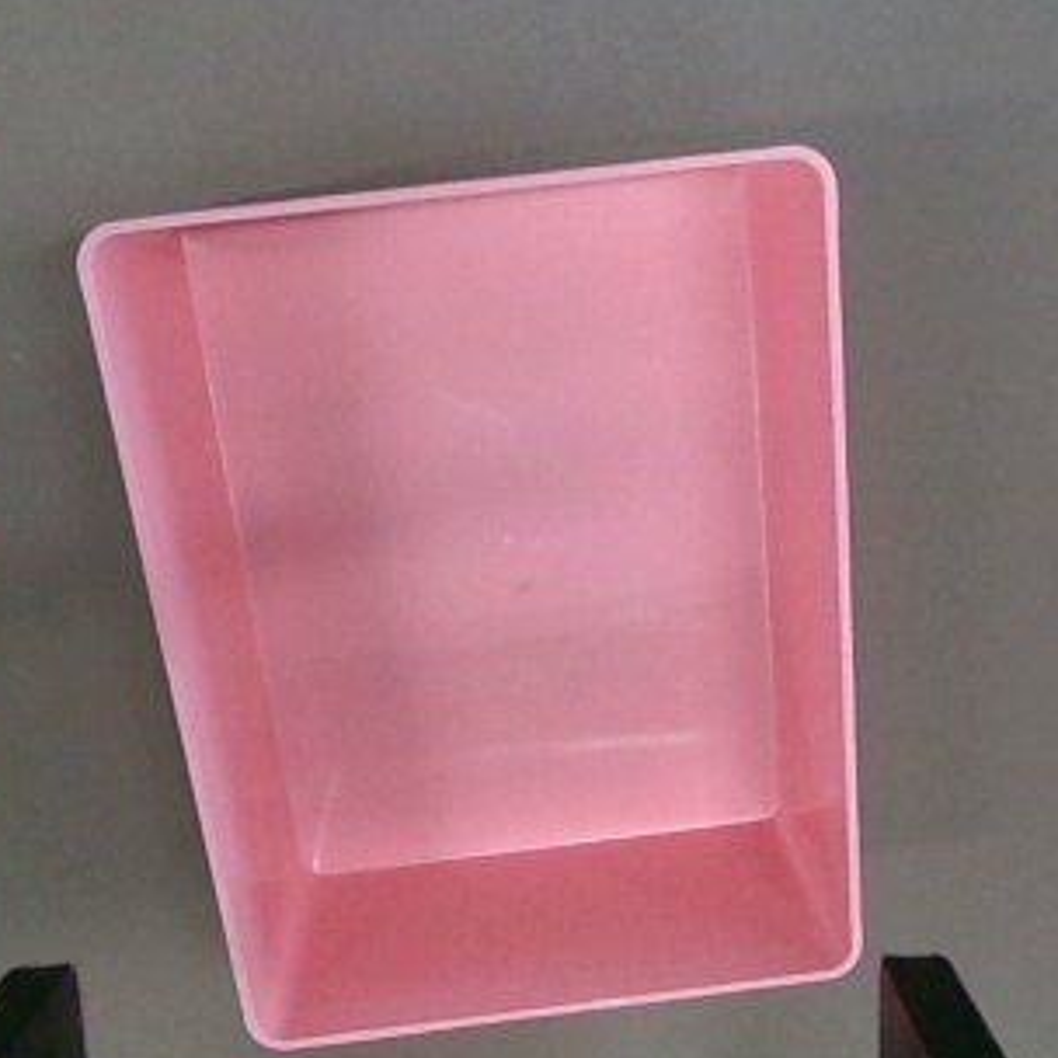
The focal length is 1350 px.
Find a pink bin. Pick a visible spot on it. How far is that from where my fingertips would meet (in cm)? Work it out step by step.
Where the fingertips would meet: pixel (483, 983), depth ≈ 16.4 cm
Pink bin: pixel (482, 454), depth ≈ 54.5 cm
Ahead = object depth - fingertip depth = 54.5 - 16.4 = 38.1 cm
Right of the fingertips ≈ -2.6 cm
Down from the fingertips ≈ -7.5 cm
Straight-line distance = √(ahead² + right² + down²) = √(38.1² + (-2.6)² + (-7.5)²) = 38.9 cm
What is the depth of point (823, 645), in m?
0.508
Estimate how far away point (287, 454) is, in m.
0.541
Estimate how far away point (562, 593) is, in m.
0.567
